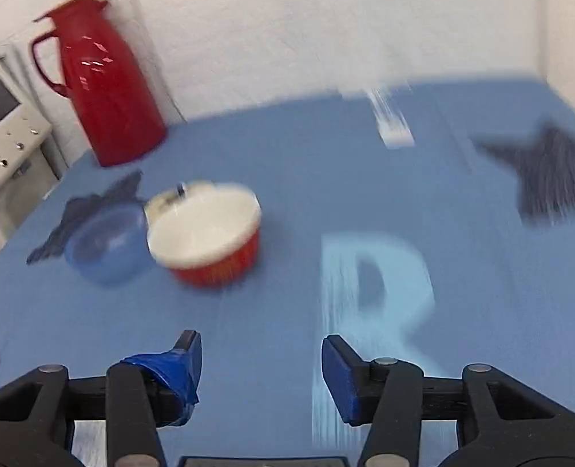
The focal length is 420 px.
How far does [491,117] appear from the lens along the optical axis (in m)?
0.511

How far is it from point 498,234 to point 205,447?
0.975ft

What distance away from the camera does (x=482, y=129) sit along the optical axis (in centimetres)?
49.4

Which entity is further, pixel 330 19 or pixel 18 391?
pixel 330 19

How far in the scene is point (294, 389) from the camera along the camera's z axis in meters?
0.287

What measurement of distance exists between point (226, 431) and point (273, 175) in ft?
1.062

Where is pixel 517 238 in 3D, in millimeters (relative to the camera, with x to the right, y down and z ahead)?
(204, 4, 340)

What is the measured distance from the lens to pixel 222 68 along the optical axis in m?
0.704

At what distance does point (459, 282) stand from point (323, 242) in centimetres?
13.4

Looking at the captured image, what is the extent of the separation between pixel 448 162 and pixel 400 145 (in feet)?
0.243

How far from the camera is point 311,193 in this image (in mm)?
472

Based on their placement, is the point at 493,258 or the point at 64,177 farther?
the point at 64,177

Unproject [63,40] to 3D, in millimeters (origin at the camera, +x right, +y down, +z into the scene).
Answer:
(-364, -320, 582)

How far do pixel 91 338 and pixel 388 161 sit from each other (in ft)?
1.233

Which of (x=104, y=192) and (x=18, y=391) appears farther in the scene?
(x=104, y=192)

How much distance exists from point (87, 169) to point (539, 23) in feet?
2.770

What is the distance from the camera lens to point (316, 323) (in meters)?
0.329

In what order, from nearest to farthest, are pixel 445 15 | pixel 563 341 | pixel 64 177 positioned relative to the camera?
pixel 563 341 → pixel 445 15 → pixel 64 177

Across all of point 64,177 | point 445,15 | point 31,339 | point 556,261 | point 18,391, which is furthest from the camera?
point 64,177

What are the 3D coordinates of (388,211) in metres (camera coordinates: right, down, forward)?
(0.099, -0.022, 0.414)

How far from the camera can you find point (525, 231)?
0.344m

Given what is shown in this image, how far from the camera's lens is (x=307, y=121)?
2.030 ft

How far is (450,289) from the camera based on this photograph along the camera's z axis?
1.053ft
